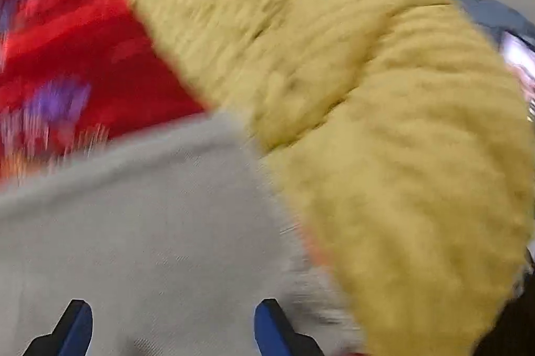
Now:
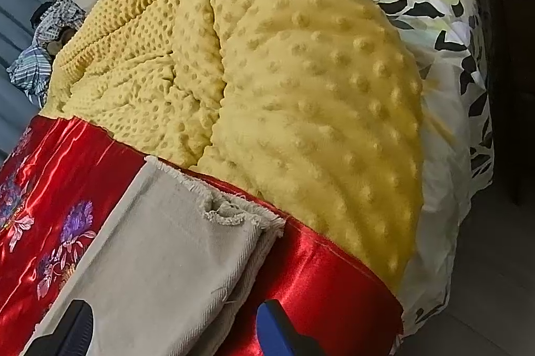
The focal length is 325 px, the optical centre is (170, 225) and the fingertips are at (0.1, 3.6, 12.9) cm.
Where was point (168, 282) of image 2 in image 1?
[175, 297]
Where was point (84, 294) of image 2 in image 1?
[33, 223]
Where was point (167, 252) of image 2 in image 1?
[191, 261]
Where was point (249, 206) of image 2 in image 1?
[324, 289]
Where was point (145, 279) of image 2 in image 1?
[139, 270]
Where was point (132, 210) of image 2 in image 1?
[163, 168]
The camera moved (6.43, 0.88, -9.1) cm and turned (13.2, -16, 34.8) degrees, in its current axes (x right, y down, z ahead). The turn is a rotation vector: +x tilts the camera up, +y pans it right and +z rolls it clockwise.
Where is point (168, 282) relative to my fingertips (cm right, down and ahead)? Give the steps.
Same point in image 1: (175, 297)
Lens distortion: small
Corrected for the turn = (175, 297) rotated by (-13.2, 16, -34.8) degrees = (339, 336)
Shift in x = 339 - 168 = 171 px
Pixels from centre = 339 - 170 = 169 px
Depth = (focal length × move right - pixels from centre × move ahead) / shift = (325 × 6.43 - 169 × (-9.1)) / 171 = (2089.75 - (-1537.9)) / 171 = 3627.65 / 171 = 21.2 cm
Right of the camera = (x - centre x) × depth / focal length = (168 - 170) × 21.2 / 325 = -0.1 cm
Down from the camera = (y - centre y) × depth / focal length = (282 - 225) × 21.2 / 325 = 3.7 cm
Offset = (right, down, depth) - fingertips = (-0.1, 3.7, 21.2) - (0.1, 3.6, 12.9) = (-0.2, 0.1, 8.3) cm
Between the fingers? no
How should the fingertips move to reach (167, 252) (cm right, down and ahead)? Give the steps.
Same point in image 1: (191, 261)
Lens distortion: small
Corrected for the turn = (191, 261) rotated by (-13.2, 16, -34.8) degrees = (328, 291)
Shift in x = 328 - 167 = 161 px
Pixels from centre = 328 - 170 = 158 px
Depth = (focal length × move right - pixels from centre × move ahead) / shift = (325 × 6.43 - 158 × (-9.1)) / 161 = (2089.75 - (-1437.8)) / 161 = 3527.55 / 161 = 21.9 cm
Right of the camera = (x - centre x) × depth / focal length = (167 - 170) × 21.9 / 325 = -0.2 cm
Down from the camera = (y - centre y) × depth / focal length = (252 - 225) × 21.9 / 325 = 1.8 cm
Offset = (right, down, depth) - fingertips = (-0.2, 1.8, 21.9) - (0.1, 3.6, 12.9) = (-0.3, -1.8, 9.0) cm
Between the fingers? no
